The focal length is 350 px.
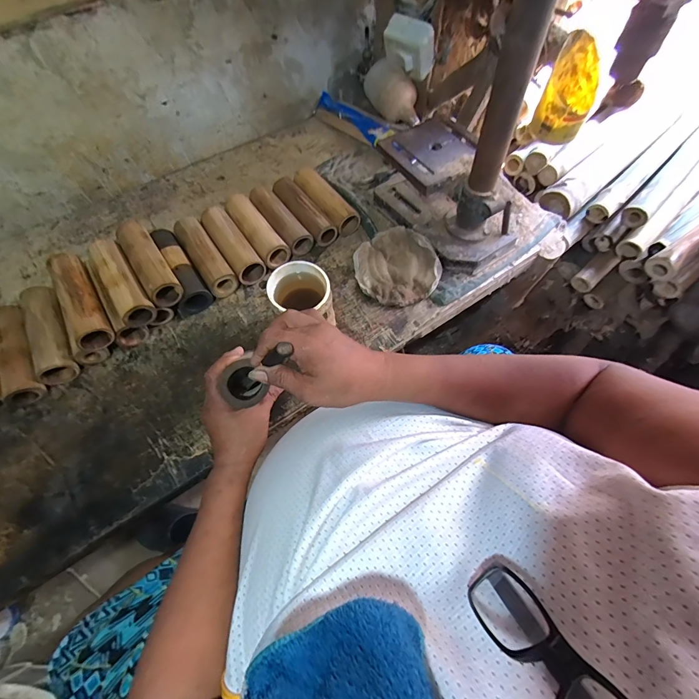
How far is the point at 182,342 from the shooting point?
0.630 m

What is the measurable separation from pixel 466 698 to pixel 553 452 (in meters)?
0.167

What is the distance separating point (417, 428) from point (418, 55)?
0.383 metres

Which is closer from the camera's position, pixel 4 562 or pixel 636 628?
pixel 636 628

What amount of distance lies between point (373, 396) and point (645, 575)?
0.223 m

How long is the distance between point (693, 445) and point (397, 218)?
59.9 cm

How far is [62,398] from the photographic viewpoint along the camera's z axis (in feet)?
1.925

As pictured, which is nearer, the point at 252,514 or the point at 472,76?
the point at 252,514

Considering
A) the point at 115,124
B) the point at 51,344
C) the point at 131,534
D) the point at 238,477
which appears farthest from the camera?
the point at 131,534

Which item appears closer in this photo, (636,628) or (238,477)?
(636,628)

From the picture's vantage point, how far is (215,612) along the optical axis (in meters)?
0.327

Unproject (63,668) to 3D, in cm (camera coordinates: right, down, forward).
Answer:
(-35.7, 39.7, 44.0)

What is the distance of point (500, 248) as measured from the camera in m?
0.645

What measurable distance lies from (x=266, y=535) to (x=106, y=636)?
32.2 cm

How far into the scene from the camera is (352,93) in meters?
0.888

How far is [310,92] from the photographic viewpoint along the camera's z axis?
91.1cm

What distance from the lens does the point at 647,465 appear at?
248mm

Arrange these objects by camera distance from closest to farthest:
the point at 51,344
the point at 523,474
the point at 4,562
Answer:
the point at 523,474 → the point at 4,562 → the point at 51,344

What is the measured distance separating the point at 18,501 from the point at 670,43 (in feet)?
7.965

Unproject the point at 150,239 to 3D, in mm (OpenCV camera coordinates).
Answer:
(-359, -197, 635)

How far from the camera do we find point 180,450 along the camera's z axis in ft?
1.805

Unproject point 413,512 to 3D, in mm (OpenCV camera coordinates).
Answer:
(49, 126, 272)

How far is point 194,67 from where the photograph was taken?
2.391 feet
